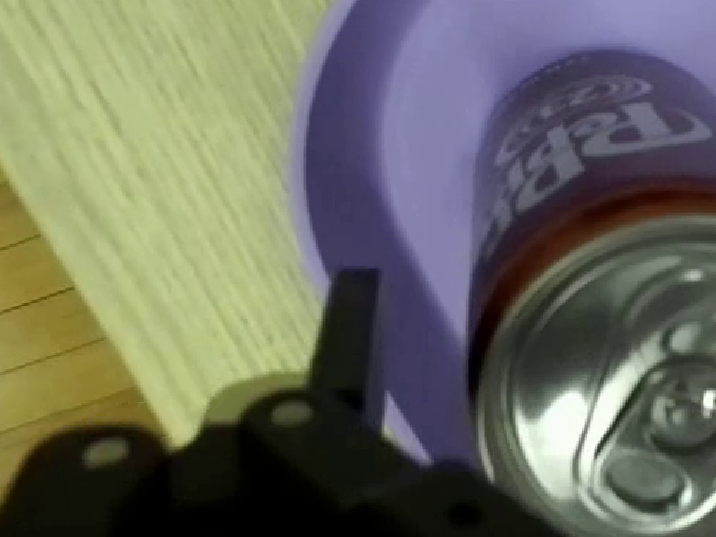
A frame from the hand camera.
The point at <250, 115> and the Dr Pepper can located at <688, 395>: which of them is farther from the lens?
point at <250, 115>
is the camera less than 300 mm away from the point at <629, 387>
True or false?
True.
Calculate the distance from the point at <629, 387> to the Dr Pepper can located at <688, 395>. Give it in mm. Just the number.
8
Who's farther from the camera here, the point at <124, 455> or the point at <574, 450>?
point at <574, 450>
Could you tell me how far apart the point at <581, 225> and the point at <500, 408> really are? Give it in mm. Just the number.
27
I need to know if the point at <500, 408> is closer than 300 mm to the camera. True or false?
True.
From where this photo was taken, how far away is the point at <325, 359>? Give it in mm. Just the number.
133
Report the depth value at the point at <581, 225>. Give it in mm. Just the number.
141
